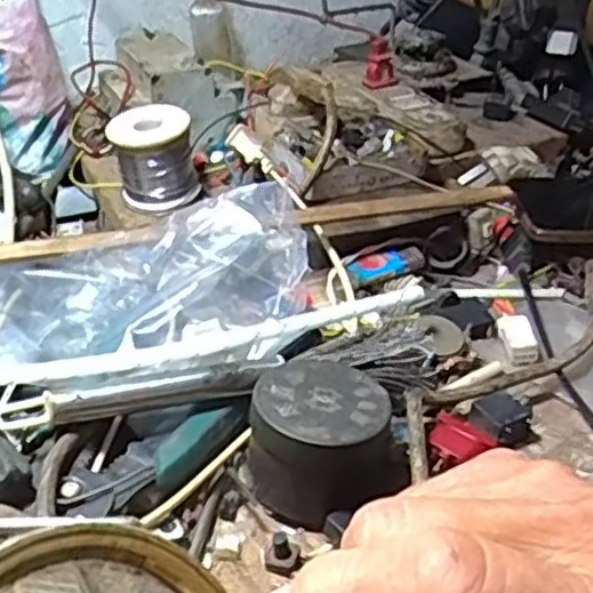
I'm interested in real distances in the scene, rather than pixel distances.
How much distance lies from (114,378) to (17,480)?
0.061 meters

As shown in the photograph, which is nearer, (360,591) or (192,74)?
(360,591)

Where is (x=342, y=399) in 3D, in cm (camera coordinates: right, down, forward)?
(1.9, 4.4, 33.6)

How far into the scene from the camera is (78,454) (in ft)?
1.069

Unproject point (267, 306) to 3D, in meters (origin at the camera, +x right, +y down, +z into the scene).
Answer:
(-0.014, 0.005, 0.381)

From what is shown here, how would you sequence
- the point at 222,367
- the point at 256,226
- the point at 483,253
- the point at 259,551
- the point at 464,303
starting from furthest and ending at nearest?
1. the point at 483,253
2. the point at 464,303
3. the point at 256,226
4. the point at 222,367
5. the point at 259,551

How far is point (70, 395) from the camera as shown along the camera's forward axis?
32.6cm

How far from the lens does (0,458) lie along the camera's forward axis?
0.303m

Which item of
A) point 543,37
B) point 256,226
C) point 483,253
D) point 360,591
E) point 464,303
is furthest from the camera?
point 543,37

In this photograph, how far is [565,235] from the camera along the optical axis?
476 millimetres

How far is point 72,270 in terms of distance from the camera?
1.335ft

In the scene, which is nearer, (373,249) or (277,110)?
(373,249)

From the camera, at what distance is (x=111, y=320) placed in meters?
0.380

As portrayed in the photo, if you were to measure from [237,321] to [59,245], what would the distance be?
113 mm

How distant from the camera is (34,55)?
0.529 meters

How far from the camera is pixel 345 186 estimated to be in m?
0.521

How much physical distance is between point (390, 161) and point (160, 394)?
0.259 metres

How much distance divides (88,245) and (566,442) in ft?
0.854

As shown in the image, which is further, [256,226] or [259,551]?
[256,226]

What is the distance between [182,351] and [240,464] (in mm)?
57

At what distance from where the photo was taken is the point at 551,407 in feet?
1.317

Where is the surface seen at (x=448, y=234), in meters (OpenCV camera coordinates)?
(0.096, -0.039, 0.500)

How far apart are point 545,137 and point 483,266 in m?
0.163
